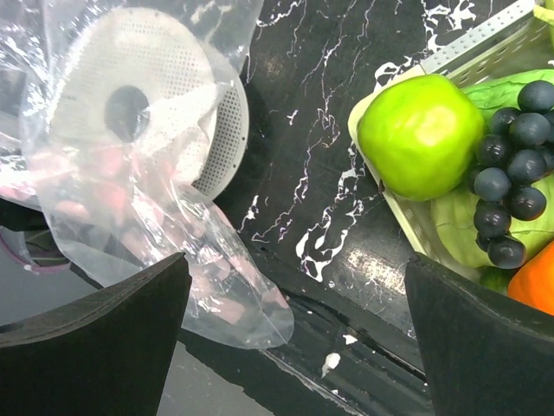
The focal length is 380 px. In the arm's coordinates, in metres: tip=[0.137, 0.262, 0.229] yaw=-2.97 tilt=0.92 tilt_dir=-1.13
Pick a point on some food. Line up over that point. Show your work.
Food: at (421, 123)
Going straight down, the gripper lands at: (371, 230)
Error right in the image ≈ 0.046 m
Error up in the image ≈ 0.068 m
Image right, in the arm's axes = (cos(yaw), sin(yaw)) = (cos(-2.97), sin(-2.97)) = (-0.985, -0.171)
Image up, in the arm's axes = (-sin(yaw), cos(yaw)) = (0.171, -0.985)
Move = error right × image right + error up × image up = 0.046 × (-0.985, -0.171) + 0.068 × (0.171, -0.985) = (-0.034, -0.075) m
Target = tip + move = (0.137, 0.262) + (-0.034, -0.075) = (0.103, 0.187) m
Length of the move = √((-0.034)² + (-0.075)²) = 0.082 m
Already lined up (within 0.02 m)? 0.082 ≥ 0.02, so no
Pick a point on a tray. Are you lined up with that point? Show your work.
Tray: at (505, 48)
Going straight down, the gripper lands at: (371, 230)
Error right in the image ≈ 0.104 m
Error up in the image ≈ 0.134 m
Image right, in the arm's axes = (cos(yaw), sin(yaw)) = (cos(-2.97), sin(-2.97)) = (-0.985, -0.171)
Image up, in the arm's axes = (-sin(yaw), cos(yaw)) = (0.171, -0.985)
Move = error right × image right + error up × image up = 0.104 × (-0.985, -0.171) + 0.134 × (0.171, -0.985) = (-0.080, -0.150) m
Target = tip + move = (0.137, 0.262) + (-0.080, -0.150) = (0.057, 0.112) m
Length of the move = √((-0.080)² + (-0.150)²) = 0.170 m
Lined up (within 0.02 m)? 0.170 ≥ 0.02, so no
